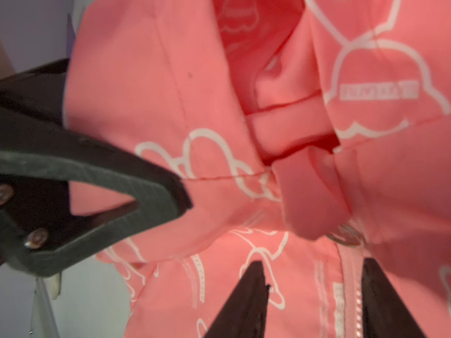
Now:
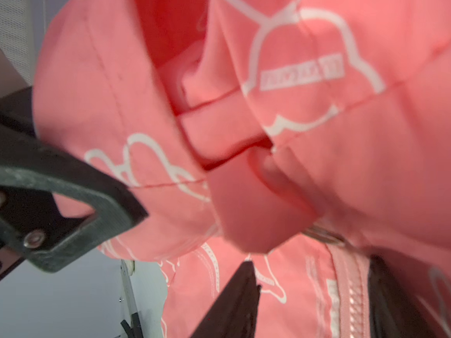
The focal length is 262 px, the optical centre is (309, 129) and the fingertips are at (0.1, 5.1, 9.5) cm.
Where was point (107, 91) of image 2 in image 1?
[171, 86]
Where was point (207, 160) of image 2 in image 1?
[269, 155]
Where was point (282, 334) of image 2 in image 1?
out of view
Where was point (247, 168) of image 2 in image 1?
[308, 164]
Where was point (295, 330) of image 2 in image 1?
[296, 332]
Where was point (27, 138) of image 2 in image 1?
[57, 128]
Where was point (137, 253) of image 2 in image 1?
[147, 253]
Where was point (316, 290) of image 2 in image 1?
[320, 294]
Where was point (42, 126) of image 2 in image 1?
[74, 117]
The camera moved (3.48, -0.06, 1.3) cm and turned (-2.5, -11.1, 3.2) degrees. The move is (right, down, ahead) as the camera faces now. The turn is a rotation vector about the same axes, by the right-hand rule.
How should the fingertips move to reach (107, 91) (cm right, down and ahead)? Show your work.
In image 1: (171, 86)
Lens distortion: small
With the camera's turn undone = (171, 86) rotated by (2.5, 11.1, -3.2) degrees = (228, 84)
Shift in x = 228 - 107 = 121 px
Pixels from centre = 228 - 309 = -81 px
Depth = (focal length * move right - pixels from centre * move ahead) / shift = (262 * 3.48 - (-81) * 1.3) / 121 = (911.76 - (-105.3)) / 121 = 1017.06 / 121 = 8.4 cm
Right of the camera = (x - centre x) * depth / focal length = (107 - 309) * 8.4 / 262 = -6.5 cm
Down from the camera = (y - centre y) * depth / focal length = (91 - 129) * 8.4 / 262 = -1.2 cm
Offset = (right, down, depth) - fingertips = (-6.5, -1.2, 8.4) - (0.1, 5.1, 9.5) = (-6.6, -6.3, -1.1) cm
Between the fingers? no
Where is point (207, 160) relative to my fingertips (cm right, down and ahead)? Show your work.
In image 1: (269, 155)
Lens distortion: small
With the camera's turn undone = (269, 155) rotated by (2.5, 11.1, -3.2) degrees = (321, 144)
Shift in x = 321 - 207 = 114 px
Pixels from centre = 321 - 309 = 12 px
Depth = (focal length * move right - pixels from centre * move ahead) / shift = (262 * 3.48 - 12 * 1.3) / 114 = (911.76 - 15.6) / 114 = 896.16 / 114 = 7.9 cm
Right of the camera = (x - centre x) * depth / focal length = (207 - 309) * 7.9 / 262 = -3.1 cm
Down from the camera = (y - centre y) * depth / focal length = (160 - 129) * 7.9 / 262 = 0.9 cm
Offset = (right, down, depth) - fingertips = (-3.1, 0.9, 7.9) - (0.1, 5.1, 9.5) = (-3.2, -4.2, -1.6) cm
Between the fingers? no
